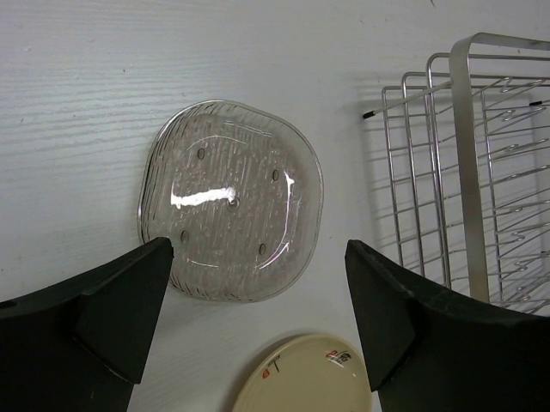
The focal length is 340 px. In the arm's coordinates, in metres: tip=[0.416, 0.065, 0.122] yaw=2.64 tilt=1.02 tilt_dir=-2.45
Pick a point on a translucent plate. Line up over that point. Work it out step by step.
Translucent plate: pixel (232, 189)
Where the gripper would land: (184, 235)
Error right in the picture ≈ 0.038 m
Error up in the picture ≈ 0.035 m
Picture right, in the arm's axes = (cos(yaw), sin(yaw)) = (cos(2.64), sin(2.64)) = (-0.877, 0.481)
Picture up, in the arm's axes = (-sin(yaw), cos(yaw)) = (-0.481, -0.877)
Move = error right * picture right + error up * picture up = 0.038 * (-0.877, 0.481) + 0.035 * (-0.481, -0.877) = (-0.050, -0.012) m
Goal = tip + move = (0.416, 0.065) + (-0.050, -0.012) = (0.366, 0.053) m
Length of the move = sqrt((-0.050)^2 + (-0.012)^2) = 0.051 m
Already lined up (within 0.02 m)? 0.051 >= 0.02, so no
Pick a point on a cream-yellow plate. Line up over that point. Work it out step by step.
Cream-yellow plate: pixel (315, 372)
Where the gripper would land: (184, 235)
Error right in the picture ≈ 0.121 m
Error up in the picture ≈ -0.127 m
Picture right, in the arm's axes = (cos(yaw), sin(yaw)) = (cos(2.64), sin(2.64)) = (-0.877, 0.481)
Picture up, in the arm's axes = (-sin(yaw), cos(yaw)) = (-0.481, -0.877)
Move = error right * picture right + error up * picture up = 0.121 * (-0.877, 0.481) + (-0.127) * (-0.481, -0.877) = (-0.045, 0.170) m
Goal = tip + move = (0.416, 0.065) + (-0.045, 0.170) = (0.371, 0.235) m
Length of the move = sqrt((-0.045)^2 + 0.170^2) = 0.176 m
Already lined up (within 0.02 m)? 0.176 >= 0.02, so no
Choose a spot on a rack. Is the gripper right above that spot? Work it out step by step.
Rack: pixel (467, 124)
Where the gripper would land: (184, 235)
Error right in the picture ≈ 0.167 m
Error up in the picture ≈ 0.079 m
Picture right, in the arm's axes = (cos(yaw), sin(yaw)) = (cos(2.64), sin(2.64)) = (-0.877, 0.481)
Picture up, in the arm's axes = (-sin(yaw), cos(yaw)) = (-0.481, -0.877)
Move = error right * picture right + error up * picture up = 0.167 * (-0.877, 0.481) + 0.079 * (-0.481, -0.877) = (-0.184, 0.011) m
Goal = tip + move = (0.416, 0.065) + (-0.184, 0.011) = (0.232, 0.076) m
Length of the move = sqrt((-0.184)^2 + 0.011^2) = 0.184 m
Lined up (within 0.02 m)? 0.184 >= 0.02, so no
